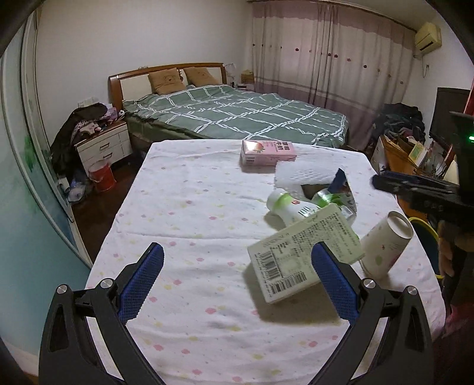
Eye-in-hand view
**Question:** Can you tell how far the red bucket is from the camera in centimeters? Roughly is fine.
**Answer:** 130

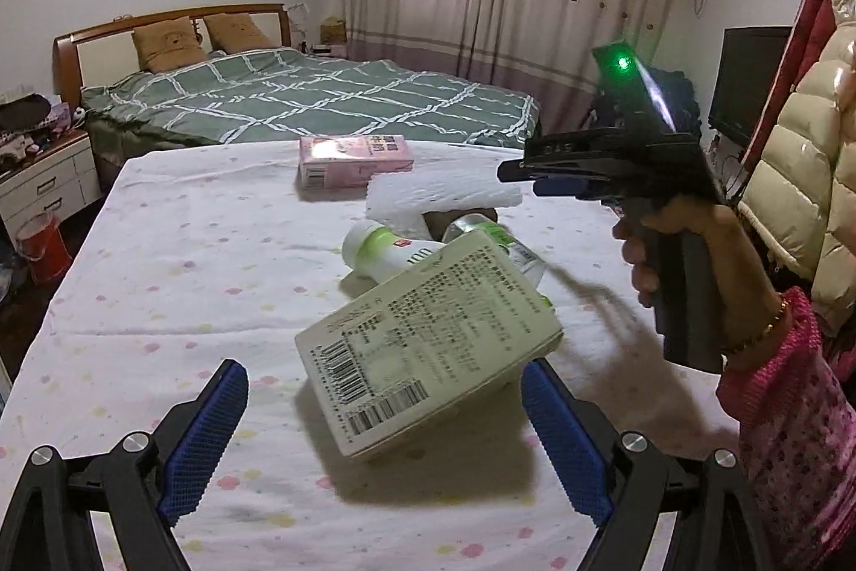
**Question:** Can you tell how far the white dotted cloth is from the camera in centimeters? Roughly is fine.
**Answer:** 25

